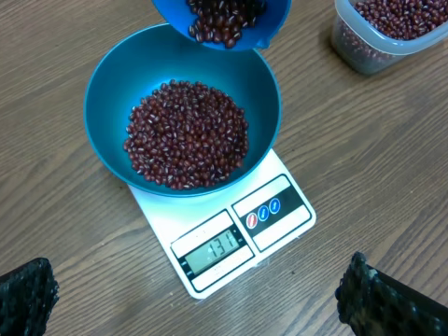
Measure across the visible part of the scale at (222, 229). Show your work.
Actual size ≈ 15.5 cm
Edge pixels: (161, 245), (290, 173)
Size in pixels = √((290 - 161)² + (245 - 173)²) = 148 px
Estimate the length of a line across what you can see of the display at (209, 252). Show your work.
Actual size ≈ 5.3 cm
Edge pixels: (190, 265), (234, 237)
Size in pixels = √((234 - 190)² + (265 - 237)²) = 52 px
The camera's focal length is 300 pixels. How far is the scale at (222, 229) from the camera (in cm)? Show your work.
Depth = focal length × actual size / size in pixels = 300 × 15.5 / 148 = 31.4 cm
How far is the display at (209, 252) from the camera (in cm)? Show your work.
Depth = focal length × actual size / size in pixels = 300 × 5.3 / 52 = 30.6 cm
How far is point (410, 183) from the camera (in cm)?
34.5
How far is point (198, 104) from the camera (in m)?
0.315
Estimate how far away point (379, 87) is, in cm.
38.7
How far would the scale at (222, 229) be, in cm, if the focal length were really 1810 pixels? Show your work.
Depth = focal length × actual size / size in pixels = 1810 × 15.5 / 148 = 189.6 cm
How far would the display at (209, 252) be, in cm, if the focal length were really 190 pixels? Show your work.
Depth = focal length × actual size / size in pixels = 190 × 5.3 / 52 = 19.4 cm
